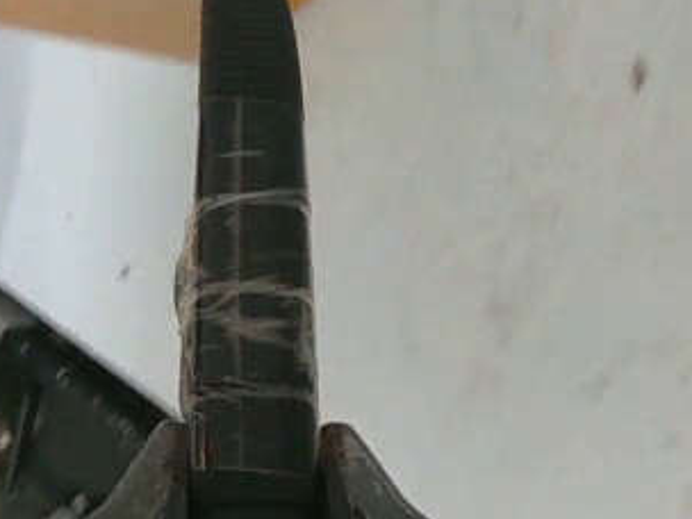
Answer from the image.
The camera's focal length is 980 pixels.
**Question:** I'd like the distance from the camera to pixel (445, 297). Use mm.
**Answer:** Approx. 338 millimeters.

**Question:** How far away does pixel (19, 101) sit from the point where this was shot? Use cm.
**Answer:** Approx. 48.7 centimeters.

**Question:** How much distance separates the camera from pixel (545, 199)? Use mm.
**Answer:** Approx. 315 millimeters.

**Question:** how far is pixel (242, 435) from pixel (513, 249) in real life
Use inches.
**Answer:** Approx. 8.5 inches.

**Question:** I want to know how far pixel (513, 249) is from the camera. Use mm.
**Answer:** Approx. 322 millimeters.

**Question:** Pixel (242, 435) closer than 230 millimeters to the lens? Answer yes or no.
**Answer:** Yes.

